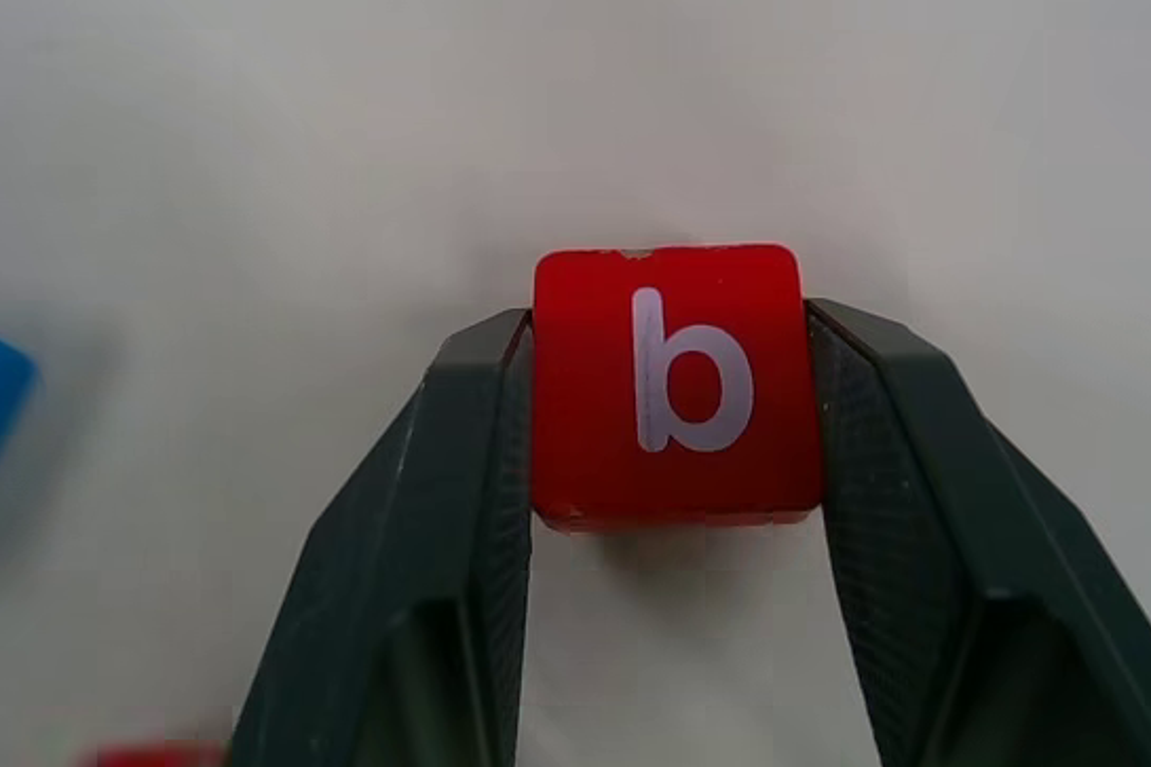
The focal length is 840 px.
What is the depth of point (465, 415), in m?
0.070
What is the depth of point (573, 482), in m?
0.090
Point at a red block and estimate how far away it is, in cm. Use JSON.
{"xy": [672, 360], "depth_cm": 9.4}
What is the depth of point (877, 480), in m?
0.072
